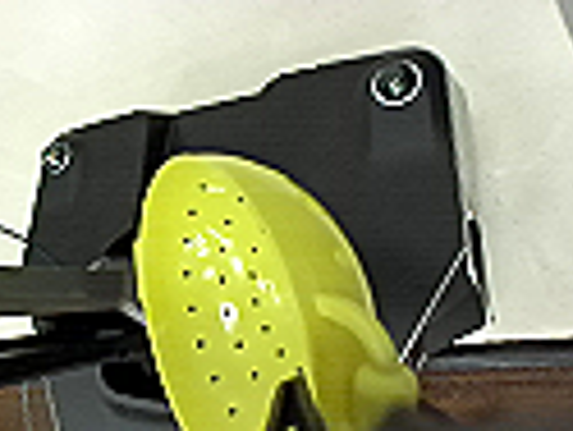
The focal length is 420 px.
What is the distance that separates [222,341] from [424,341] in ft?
0.951

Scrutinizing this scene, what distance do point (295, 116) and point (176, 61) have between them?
1.904 ft

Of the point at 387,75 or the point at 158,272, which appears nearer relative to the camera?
the point at 158,272

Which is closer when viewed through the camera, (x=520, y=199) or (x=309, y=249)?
(x=309, y=249)

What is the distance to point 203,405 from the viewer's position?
0.658 feet

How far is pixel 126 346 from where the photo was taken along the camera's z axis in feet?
1.264

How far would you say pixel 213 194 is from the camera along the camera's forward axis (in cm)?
20.2

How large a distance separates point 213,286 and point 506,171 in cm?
56.5

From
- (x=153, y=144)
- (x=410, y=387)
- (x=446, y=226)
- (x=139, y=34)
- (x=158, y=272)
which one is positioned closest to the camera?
(x=410, y=387)

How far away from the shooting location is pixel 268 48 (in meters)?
0.830

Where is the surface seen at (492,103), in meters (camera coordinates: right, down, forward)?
(0.336, -0.184, 0.678)

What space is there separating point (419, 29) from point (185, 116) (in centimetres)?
39.5

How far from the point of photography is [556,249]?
2.159ft

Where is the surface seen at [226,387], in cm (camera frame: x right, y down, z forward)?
(-2.9, 8.4, 20.2)

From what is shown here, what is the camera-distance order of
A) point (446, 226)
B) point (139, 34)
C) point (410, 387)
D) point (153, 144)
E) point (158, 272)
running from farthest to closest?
point (139, 34), point (153, 144), point (446, 226), point (158, 272), point (410, 387)

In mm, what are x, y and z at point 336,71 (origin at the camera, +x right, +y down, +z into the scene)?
(61, -177, 506)

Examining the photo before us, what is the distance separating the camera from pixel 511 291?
660 mm

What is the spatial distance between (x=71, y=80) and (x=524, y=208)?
1133 millimetres

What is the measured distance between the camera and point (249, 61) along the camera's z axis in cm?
85.2

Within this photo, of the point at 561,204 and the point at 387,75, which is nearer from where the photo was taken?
the point at 387,75

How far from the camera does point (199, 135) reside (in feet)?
2.083

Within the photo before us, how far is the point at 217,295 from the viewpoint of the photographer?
0.213m

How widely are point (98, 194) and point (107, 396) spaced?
0.288 metres
